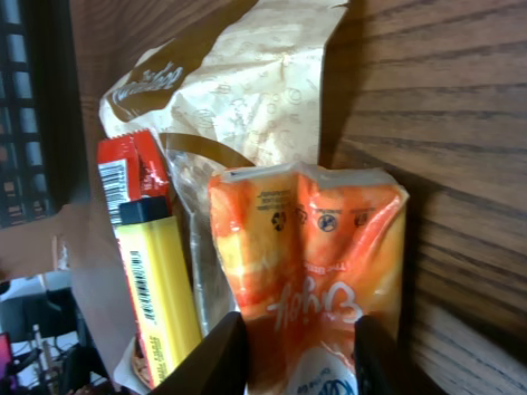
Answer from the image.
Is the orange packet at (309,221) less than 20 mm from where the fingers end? No.
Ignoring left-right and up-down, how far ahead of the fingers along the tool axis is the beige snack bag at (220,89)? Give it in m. 0.038
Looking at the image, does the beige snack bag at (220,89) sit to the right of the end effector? No.
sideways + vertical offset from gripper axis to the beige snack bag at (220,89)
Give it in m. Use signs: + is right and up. [-0.025, 0.056]
